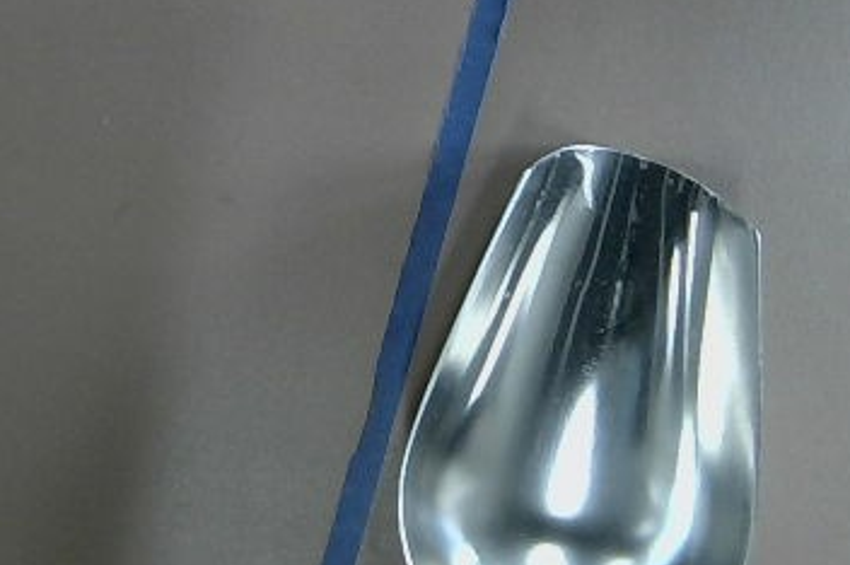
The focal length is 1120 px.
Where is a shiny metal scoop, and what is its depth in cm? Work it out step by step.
Position in the image: (575, 501)
Endpoints: (417, 422), (756, 446)
Apparent size = sqrt((756 - 417)^2 + (446 - 422)^2) = 340 px
True size ≈ 9.8 cm
Distance from the camera = focal length * true size / apparent size = 1120 * 9.8 / 340 = 32.3 cm
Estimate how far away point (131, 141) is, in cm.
34.1
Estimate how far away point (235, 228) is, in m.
0.342
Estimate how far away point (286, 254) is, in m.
0.343
